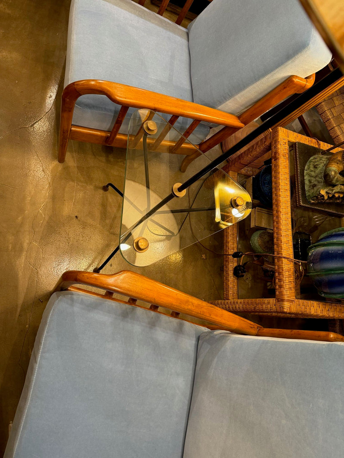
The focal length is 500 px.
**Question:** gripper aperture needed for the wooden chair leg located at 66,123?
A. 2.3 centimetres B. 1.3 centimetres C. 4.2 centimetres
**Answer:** C

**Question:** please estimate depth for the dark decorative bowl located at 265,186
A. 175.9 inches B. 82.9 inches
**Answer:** B

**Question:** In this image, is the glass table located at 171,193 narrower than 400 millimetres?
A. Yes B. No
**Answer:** B

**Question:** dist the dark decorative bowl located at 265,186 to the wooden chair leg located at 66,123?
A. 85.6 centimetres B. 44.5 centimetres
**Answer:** A

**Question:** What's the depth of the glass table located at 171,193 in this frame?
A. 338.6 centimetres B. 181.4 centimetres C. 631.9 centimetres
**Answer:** B

